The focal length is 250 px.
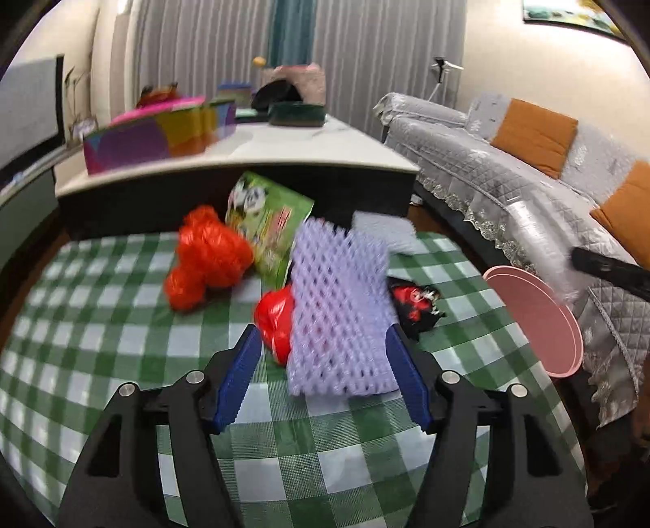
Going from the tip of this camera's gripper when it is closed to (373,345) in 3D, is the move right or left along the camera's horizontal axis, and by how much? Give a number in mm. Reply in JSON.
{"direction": "right", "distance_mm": 35}

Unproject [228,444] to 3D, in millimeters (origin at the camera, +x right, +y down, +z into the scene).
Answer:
(-66, 123, 130)

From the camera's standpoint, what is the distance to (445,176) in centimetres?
95.9

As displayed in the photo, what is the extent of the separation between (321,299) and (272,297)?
48mm

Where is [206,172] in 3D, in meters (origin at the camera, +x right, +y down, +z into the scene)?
(-0.147, -0.114, 0.269)

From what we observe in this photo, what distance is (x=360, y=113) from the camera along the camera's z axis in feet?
6.11

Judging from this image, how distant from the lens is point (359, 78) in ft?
5.43

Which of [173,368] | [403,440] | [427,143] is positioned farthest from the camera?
[427,143]

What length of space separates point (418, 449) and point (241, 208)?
291 mm

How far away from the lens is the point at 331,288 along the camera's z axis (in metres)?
0.18

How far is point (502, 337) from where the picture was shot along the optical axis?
0.715 ft

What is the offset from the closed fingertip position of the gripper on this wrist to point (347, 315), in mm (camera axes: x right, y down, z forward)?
(16, 1, 47)

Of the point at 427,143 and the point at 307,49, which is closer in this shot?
the point at 427,143

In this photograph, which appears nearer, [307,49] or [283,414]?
[283,414]

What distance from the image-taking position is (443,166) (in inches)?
37.97

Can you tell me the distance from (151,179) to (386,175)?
313 mm

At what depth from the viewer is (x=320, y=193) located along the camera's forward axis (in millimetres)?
315

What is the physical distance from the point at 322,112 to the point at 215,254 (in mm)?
508

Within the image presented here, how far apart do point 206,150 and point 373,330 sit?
1.019 ft

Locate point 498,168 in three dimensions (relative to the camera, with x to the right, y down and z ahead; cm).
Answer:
(59.4, -33.2, 66.2)

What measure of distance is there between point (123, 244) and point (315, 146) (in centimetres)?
32.9

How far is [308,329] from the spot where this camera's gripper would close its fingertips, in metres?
0.03

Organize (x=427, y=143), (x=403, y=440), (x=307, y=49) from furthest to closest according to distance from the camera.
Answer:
1. (x=307, y=49)
2. (x=427, y=143)
3. (x=403, y=440)

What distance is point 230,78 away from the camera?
4.825 ft

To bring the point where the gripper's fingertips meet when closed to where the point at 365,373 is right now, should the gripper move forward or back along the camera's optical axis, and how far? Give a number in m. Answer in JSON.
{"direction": "forward", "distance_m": 0.027}

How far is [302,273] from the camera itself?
0.596 feet
